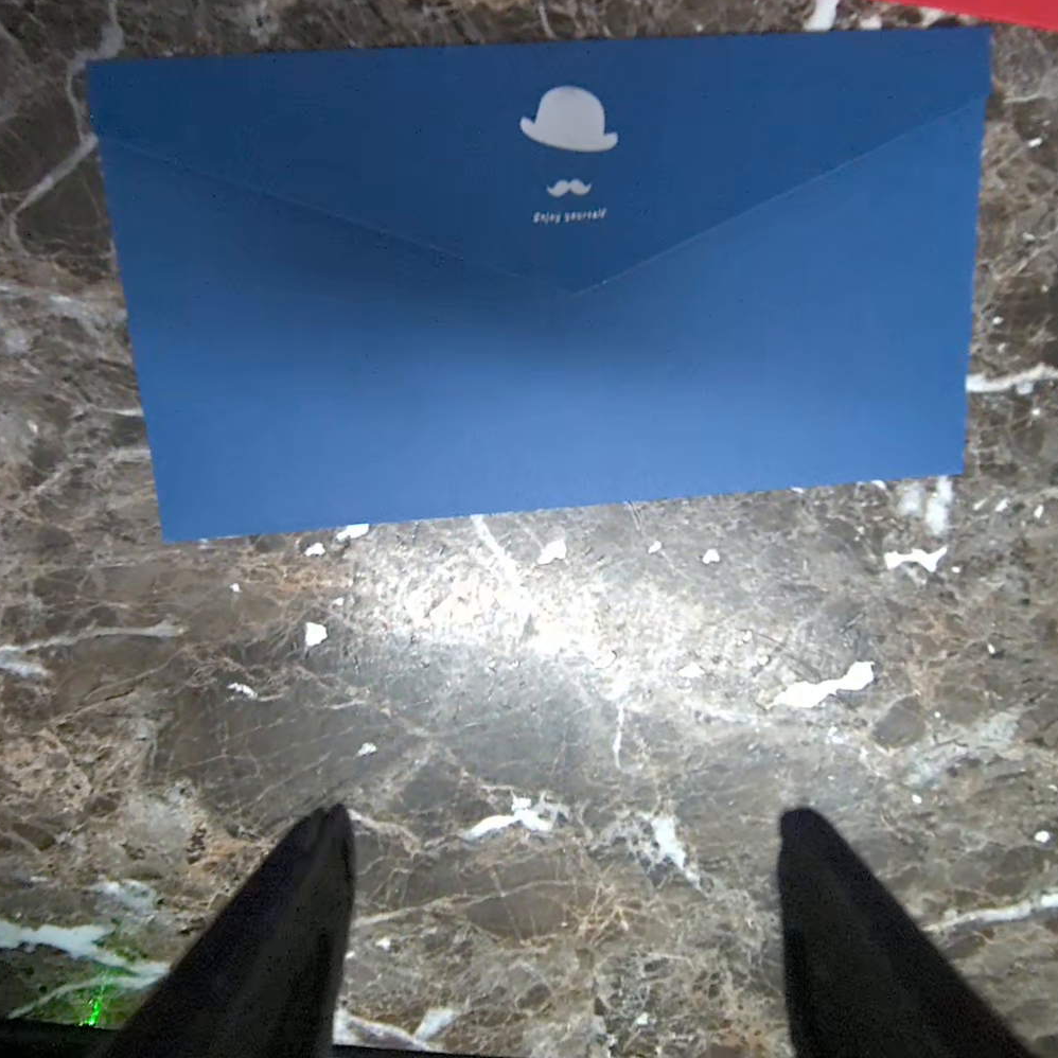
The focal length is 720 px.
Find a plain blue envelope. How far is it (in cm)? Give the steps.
Location: (589, 272)
Opposite edges: (127, 301), (974, 261)
Span in pixels = √((974 - 127)² + (301 - 261)²) = 848 px
Physical span ≈ 21.9 cm
Distance = focal length × physical span / span in pixels = 720 × 21.9 / 848 = 18.6 cm
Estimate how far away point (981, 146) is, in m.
0.187
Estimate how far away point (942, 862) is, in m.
0.233
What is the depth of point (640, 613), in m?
0.206
